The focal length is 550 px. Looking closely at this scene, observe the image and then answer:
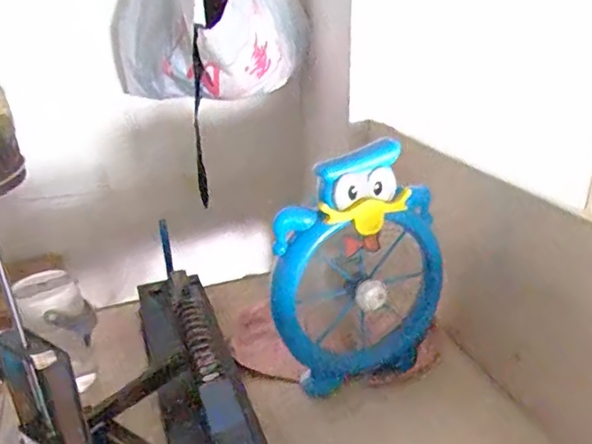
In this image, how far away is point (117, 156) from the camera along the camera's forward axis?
1.287 metres

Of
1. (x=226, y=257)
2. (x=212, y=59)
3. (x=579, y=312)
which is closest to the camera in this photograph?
(x=579, y=312)

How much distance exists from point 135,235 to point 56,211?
0.205 m

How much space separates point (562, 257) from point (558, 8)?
0.822 metres

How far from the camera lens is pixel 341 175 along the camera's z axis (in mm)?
631

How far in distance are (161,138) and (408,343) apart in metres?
0.785

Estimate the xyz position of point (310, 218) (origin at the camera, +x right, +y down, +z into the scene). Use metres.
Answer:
(0.017, -0.004, 0.661)

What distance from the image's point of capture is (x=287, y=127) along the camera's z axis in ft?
4.186

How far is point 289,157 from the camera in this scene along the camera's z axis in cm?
138.6

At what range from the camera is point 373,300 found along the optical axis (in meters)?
0.676

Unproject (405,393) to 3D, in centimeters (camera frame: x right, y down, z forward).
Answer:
(14.7, 23.0, 74.5)

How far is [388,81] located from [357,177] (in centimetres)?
46.5

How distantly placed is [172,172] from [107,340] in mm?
539

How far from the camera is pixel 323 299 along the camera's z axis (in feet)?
2.372

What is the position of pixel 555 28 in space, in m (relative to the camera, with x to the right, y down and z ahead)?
(0.598, -0.447, 1.276)

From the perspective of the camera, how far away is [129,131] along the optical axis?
4.062 ft

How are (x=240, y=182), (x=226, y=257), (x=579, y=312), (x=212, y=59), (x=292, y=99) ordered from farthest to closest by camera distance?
(x=226, y=257), (x=240, y=182), (x=292, y=99), (x=212, y=59), (x=579, y=312)

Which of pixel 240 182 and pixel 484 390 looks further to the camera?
pixel 240 182

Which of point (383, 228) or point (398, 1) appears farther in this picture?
point (398, 1)

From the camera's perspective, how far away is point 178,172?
132.3 centimetres

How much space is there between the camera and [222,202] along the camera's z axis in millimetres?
1457

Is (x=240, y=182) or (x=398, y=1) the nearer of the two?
(x=398, y=1)

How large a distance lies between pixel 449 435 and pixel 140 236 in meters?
0.951
